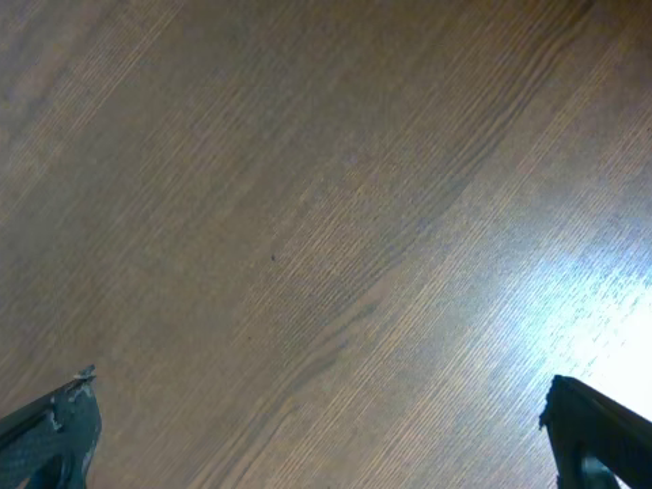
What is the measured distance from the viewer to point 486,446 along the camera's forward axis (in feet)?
1.075

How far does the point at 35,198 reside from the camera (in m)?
0.348

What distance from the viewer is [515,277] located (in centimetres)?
34.0

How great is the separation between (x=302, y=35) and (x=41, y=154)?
23.6cm

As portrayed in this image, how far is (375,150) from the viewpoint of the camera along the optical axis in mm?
351

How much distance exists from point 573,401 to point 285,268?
268mm

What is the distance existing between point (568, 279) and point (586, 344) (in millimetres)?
50

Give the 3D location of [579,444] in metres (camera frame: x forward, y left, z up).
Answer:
(0.083, -0.047, -0.037)

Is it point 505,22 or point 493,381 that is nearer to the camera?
point 493,381

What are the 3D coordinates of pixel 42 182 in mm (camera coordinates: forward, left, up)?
(349, 232, 51)

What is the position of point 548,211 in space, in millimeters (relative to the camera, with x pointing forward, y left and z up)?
(346, -172, 26)

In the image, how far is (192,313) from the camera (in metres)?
0.338

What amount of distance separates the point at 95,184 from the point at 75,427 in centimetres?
30.8

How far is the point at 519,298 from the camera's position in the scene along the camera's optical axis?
0.339 m

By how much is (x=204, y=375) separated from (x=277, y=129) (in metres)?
0.201

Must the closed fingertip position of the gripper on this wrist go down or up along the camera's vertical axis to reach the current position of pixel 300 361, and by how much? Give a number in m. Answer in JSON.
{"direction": "down", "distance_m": 0.055}

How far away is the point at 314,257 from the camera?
13.48 inches

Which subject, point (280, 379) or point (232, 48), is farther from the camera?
point (232, 48)

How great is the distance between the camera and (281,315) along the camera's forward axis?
0.338 meters

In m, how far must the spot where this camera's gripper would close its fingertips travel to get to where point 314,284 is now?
0.246

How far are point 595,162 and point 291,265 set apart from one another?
0.824ft

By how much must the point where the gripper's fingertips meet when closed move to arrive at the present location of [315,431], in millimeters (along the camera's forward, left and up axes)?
(234, 4, -105)

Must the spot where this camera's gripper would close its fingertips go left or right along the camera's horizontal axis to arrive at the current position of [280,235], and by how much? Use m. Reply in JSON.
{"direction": "left", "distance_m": 0.032}

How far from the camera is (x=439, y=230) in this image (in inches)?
13.56
